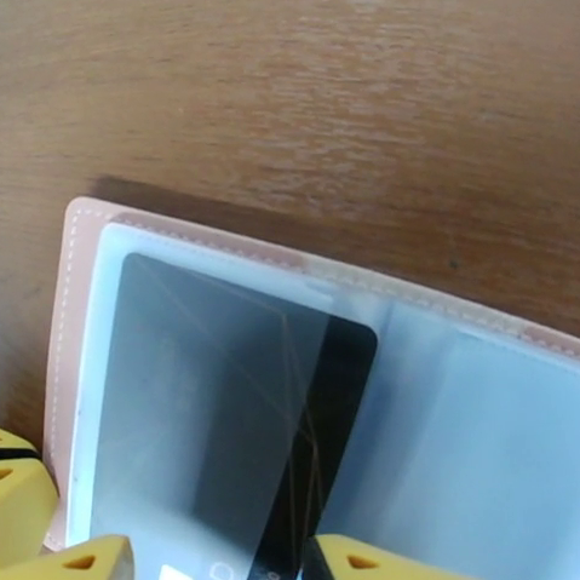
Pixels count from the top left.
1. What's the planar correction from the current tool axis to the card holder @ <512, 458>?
The offset is 0.051 m right and 0.017 m up.
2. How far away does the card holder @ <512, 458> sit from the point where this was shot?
It's roughly 0.083 m from the lens.
